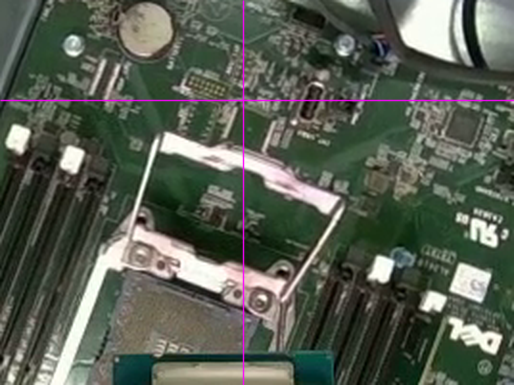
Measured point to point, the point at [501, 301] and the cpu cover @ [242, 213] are 10.2 cm apart.
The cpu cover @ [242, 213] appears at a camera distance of 28.3 cm.
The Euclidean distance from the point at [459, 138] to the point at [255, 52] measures 8.2 cm.
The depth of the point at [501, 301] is 29.2 cm.
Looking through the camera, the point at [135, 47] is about 27.6 cm away.
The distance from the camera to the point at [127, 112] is 27.9 cm.
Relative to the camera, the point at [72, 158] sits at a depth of 25.8 cm.
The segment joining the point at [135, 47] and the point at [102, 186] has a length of 5.3 cm.
